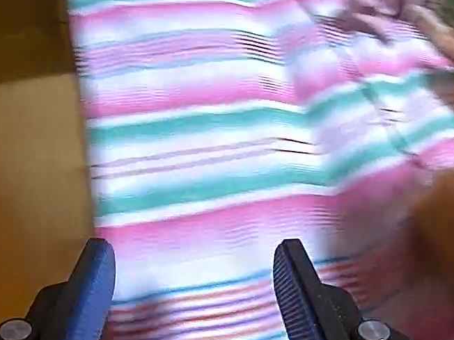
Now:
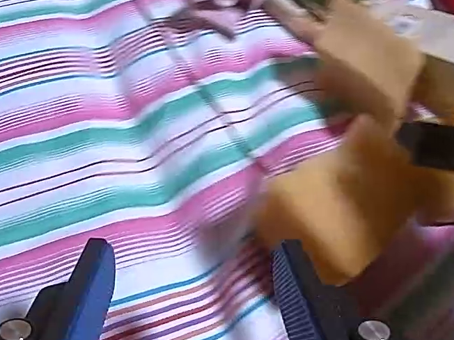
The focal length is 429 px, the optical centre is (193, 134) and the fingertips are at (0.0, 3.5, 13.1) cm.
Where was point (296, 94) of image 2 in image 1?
[443, 104]
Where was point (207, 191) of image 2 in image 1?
[370, 178]
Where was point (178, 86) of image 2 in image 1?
[342, 80]
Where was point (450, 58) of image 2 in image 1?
out of view
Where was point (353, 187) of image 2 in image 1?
out of view
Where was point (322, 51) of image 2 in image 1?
out of view
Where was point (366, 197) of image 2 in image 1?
out of view
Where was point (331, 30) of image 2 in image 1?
out of view
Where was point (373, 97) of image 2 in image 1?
out of view
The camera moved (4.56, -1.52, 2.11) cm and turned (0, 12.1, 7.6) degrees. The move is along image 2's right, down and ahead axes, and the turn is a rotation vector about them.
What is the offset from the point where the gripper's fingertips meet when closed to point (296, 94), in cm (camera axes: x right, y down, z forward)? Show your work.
In image 1: (443, 104)
Lens distortion: too large to triangulate
Estimated depth ≈ 28.3 cm
Right of the camera ≈ 7.0 cm
Down from the camera ≈ -2.7 cm
Offset = (right, down, depth) - fingertips = (7.0, -2.7, 28.3) - (0.0, 3.5, 13.1) = (7.0, -6.2, 15.2) cm
If I closed now, would that point be between the fingertips? no
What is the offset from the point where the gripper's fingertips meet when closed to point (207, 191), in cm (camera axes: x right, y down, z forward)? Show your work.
In image 1: (370, 178)
Lens distortion: too large to triangulate
Estimated depth ≈ 22.4 cm
Right of the camera = (x - centre x) * depth / focal length = (207 - 193) * 22.4 / 429 = 0.7 cm
Down from the camera = (y - centre y) * depth / focal length = (191 - 134) * 22.4 / 429 = 3.0 cm
Offset = (right, down, depth) - fingertips = (0.7, 3.0, 22.4) - (0.0, 3.5, 13.1) = (0.7, -0.5, 9.3) cm
If I closed now, would that point be between the fingertips? no
